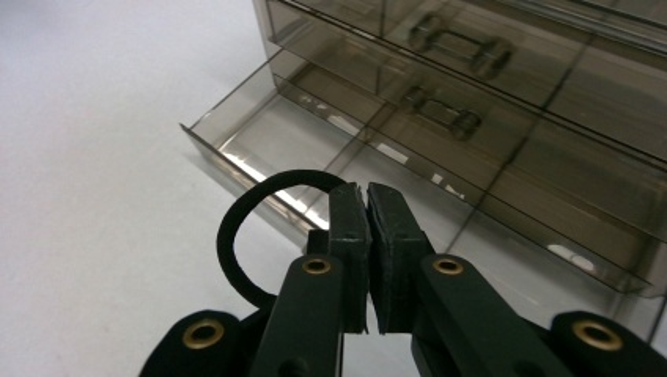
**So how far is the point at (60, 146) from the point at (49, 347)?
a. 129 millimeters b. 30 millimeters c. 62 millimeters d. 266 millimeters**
a

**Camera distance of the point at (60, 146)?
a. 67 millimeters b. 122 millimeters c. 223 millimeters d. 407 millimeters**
c

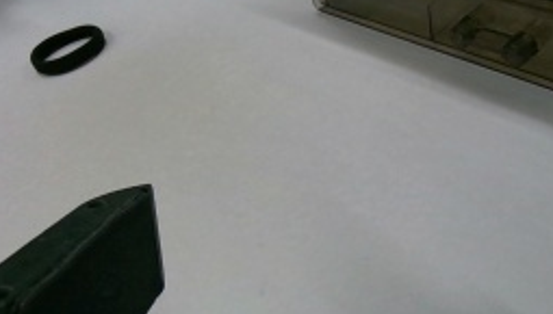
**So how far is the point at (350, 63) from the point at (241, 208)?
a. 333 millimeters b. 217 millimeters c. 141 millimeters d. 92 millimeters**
d

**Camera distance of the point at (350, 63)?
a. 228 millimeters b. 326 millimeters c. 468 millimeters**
a

